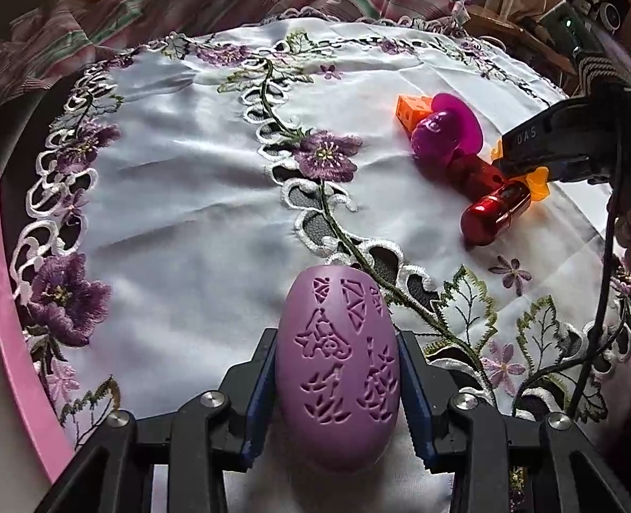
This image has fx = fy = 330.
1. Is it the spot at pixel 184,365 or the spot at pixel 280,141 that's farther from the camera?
spot at pixel 280,141
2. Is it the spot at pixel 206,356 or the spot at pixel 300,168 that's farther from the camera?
spot at pixel 300,168
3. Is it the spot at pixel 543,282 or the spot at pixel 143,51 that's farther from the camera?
spot at pixel 143,51
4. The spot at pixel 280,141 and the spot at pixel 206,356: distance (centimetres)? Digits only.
15.7
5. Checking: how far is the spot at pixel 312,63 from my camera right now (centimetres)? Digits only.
30.4
